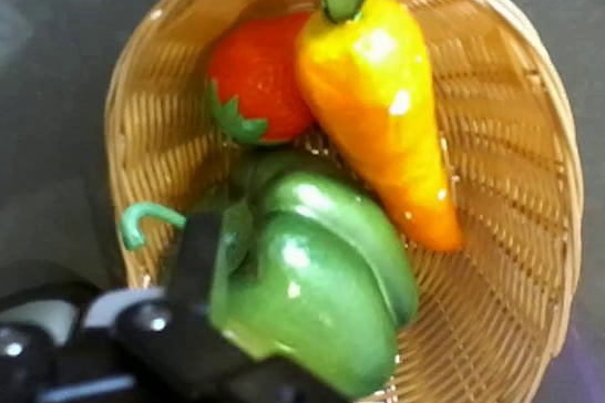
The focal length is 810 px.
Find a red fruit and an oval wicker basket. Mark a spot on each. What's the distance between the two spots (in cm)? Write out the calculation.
Red fruit: pixel (259, 80), depth ≈ 26.9 cm
Oval wicker basket: pixel (550, 96), depth ≈ 26.2 cm
Gap in the image plane ≈ 9.4 cm
Depth gap = 26.9 - 26.2 = 0.7 cm
Straight-line distance = sqrt(gap in the image plane^2 + depth gap^2) = sqrt(9.4^2 + 0.7^2) = 9.4 cm
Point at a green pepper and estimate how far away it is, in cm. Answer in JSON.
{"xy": [315, 272], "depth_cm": 26.4}
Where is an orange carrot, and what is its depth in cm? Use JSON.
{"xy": [383, 111], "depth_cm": 24.7}
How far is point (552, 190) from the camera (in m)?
0.288
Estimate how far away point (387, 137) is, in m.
0.257
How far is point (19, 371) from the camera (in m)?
0.102
